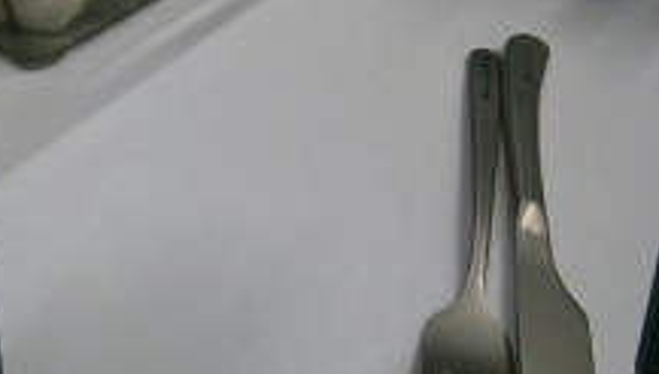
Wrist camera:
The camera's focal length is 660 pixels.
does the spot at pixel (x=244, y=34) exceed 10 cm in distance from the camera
yes
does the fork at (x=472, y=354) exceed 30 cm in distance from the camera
no
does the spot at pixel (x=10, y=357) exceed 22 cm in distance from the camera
no
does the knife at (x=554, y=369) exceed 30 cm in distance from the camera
no
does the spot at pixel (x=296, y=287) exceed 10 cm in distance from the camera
yes
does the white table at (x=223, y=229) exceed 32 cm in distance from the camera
no
